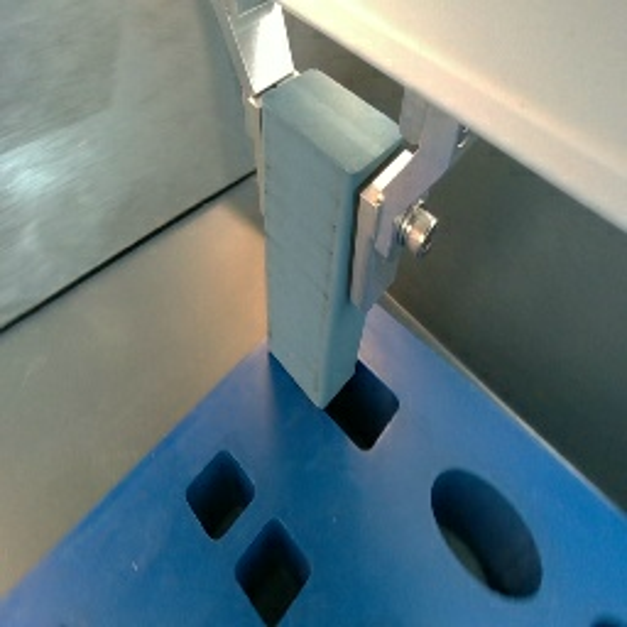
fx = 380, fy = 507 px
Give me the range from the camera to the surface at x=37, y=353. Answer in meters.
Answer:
0.256 m
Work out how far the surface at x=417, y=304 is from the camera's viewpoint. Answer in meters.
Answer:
0.275 m
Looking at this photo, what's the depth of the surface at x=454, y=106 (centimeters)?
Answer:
7.5 cm
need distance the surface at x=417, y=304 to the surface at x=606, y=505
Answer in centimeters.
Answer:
14.0 cm
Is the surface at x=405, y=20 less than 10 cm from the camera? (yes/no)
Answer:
yes
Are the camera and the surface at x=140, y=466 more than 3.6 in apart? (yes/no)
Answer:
yes
